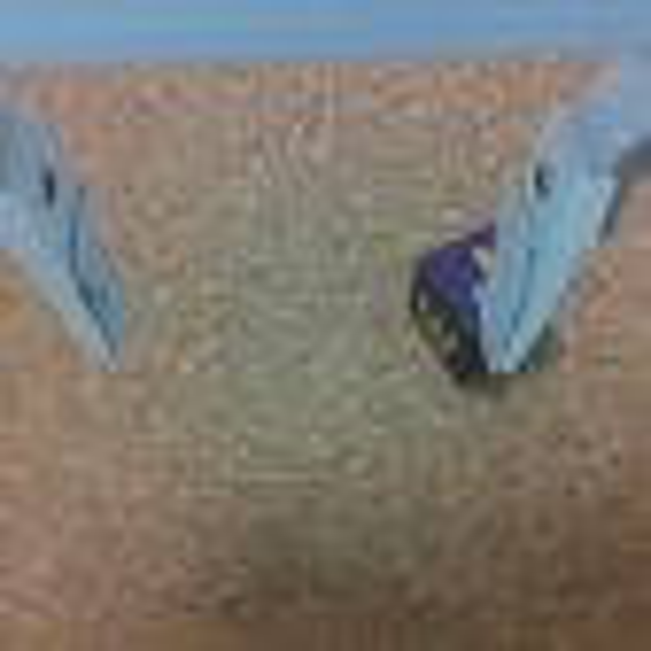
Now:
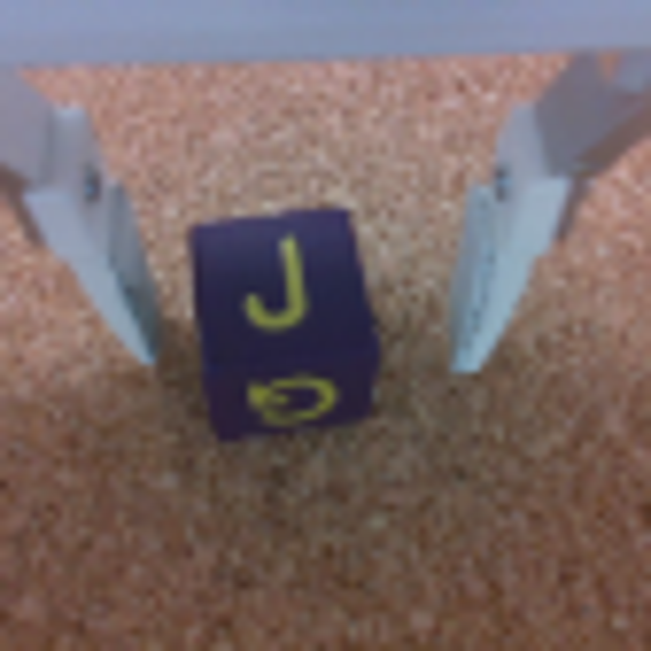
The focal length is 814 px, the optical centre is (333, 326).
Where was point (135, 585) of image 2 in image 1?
[453, 476]
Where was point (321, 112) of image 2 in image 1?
[413, 165]
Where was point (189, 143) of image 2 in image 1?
[340, 210]
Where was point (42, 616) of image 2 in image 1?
[410, 509]
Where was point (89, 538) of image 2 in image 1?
[412, 461]
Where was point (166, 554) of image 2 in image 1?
[461, 455]
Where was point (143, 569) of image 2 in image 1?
[453, 467]
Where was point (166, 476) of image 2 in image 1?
[437, 413]
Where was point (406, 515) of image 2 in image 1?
[584, 390]
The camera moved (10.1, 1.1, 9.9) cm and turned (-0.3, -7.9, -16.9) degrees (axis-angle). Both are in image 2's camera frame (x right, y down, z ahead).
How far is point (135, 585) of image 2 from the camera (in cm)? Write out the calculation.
Match in image 1: (453, 476)
Lens distortion: small
Without the rotation = (453, 476) rotated by (0.3, 7.9, 16.9) degrees = (519, 521)
Parallax in x = 519 - 135 = 384 px
Pixels from centre = 519 - 333 = 186 px
Depth = (focal length * move right - pixels from centre * move ahead) / parallax = (814 * 10.1 - 186 * 9.9) / 384 = (8221.4 - 1841.4) / 384 = 6380 / 384 = 16.6 cm
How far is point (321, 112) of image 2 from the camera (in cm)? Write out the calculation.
Match in image 1: (413, 165)
Lens distortion: small
Without the rotation = (413, 165) rotated by (0.3, 7.9, 16.9) degrees = (573, 204)
Parallax in x = 573 - 321 = 252 px
Pixels from centre = 573 - 333 = 240 px
Depth = (focal length * move right - pixels from centre * move ahead) / parallax = (814 * 10.1 - 240 * 9.9) / 252 = (8221.4 - 2376) / 252 = 5845.4 / 252 = 23.2 cm
